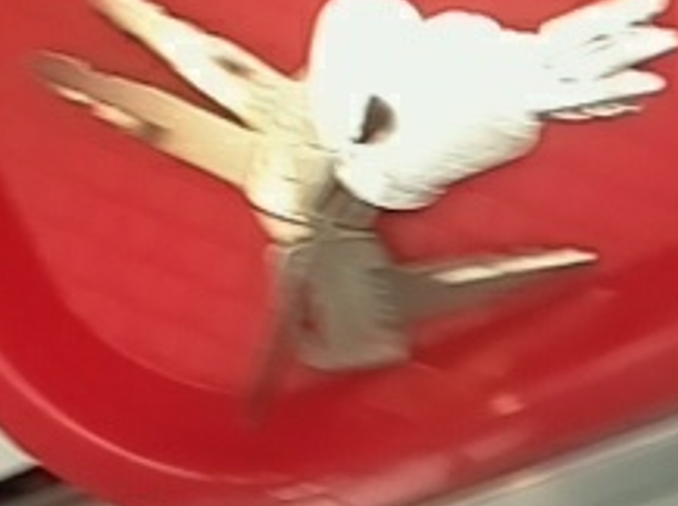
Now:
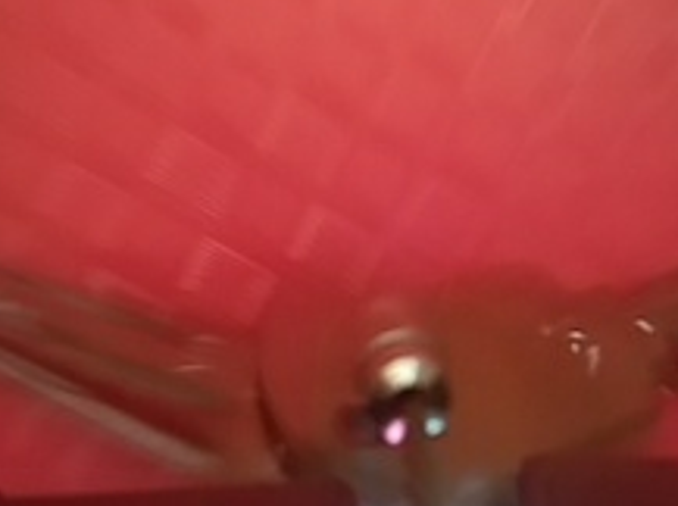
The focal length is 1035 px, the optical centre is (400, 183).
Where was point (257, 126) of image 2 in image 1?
out of view
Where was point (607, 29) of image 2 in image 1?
out of view
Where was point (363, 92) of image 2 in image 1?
out of view
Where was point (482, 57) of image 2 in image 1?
out of view
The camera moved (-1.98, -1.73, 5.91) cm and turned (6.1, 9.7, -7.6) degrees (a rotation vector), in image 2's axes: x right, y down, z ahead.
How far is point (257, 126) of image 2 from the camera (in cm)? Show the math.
Match in image 1: out of view, so can't triangulate
Estimated depth ≈ 11.0 cm
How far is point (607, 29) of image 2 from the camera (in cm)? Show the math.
Match in image 1: out of view, so can't triangulate
Estimated depth ≈ 10.9 cm
